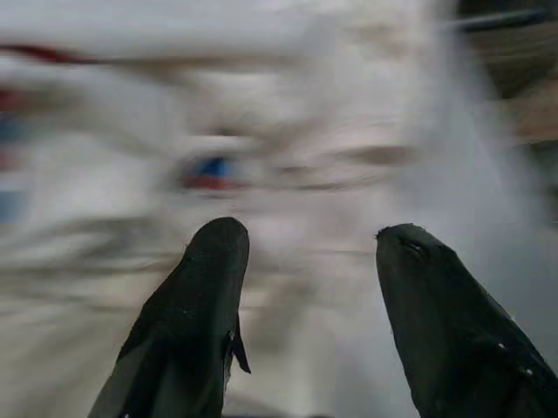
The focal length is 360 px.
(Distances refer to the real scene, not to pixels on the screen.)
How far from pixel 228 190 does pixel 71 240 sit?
0.060 meters

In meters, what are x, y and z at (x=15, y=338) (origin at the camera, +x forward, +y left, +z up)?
(0.131, 0.099, -0.047)

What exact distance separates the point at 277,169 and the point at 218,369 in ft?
0.301

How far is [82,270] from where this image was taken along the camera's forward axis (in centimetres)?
13.2

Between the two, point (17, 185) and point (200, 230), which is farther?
point (17, 185)

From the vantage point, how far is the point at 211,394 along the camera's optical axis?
0.064m

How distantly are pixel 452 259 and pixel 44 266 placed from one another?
0.445 ft

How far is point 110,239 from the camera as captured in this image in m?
0.129

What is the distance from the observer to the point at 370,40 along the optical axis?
0.624ft

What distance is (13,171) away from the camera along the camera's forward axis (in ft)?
0.413

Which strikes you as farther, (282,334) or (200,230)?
(282,334)

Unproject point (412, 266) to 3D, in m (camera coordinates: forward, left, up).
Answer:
(0.076, -0.028, -0.012)

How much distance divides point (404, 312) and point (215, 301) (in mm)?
42

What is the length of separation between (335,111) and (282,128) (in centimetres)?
2.6

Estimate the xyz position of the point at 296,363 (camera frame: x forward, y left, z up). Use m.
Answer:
(0.137, -0.006, -0.059)

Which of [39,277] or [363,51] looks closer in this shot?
[39,277]

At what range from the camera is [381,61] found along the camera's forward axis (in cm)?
18.1

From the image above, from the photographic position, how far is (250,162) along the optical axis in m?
0.140

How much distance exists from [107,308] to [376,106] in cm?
14.0

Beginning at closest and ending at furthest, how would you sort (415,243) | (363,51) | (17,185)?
(415,243) < (17,185) < (363,51)

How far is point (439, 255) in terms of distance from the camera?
7.7 cm

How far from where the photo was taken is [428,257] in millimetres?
77

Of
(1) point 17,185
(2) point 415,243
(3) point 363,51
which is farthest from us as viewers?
(3) point 363,51
